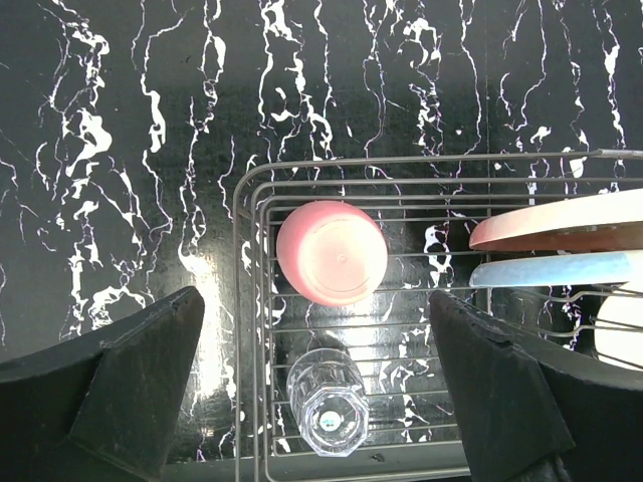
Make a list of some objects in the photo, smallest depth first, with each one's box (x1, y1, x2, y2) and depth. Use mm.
1. pink cup: [276, 201, 388, 306]; 218 mm
2. clear glass cup: [287, 348, 369, 457]; 262 mm
3. metal wire dish rack: [233, 150, 643, 482]; 359 mm

